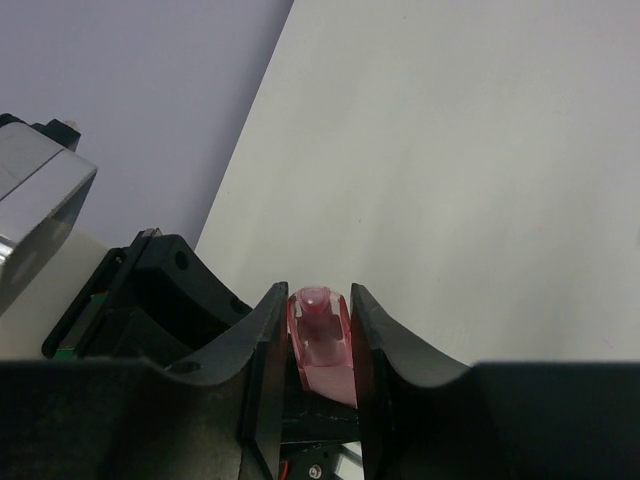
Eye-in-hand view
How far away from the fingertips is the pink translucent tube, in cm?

1.6 centimeters.

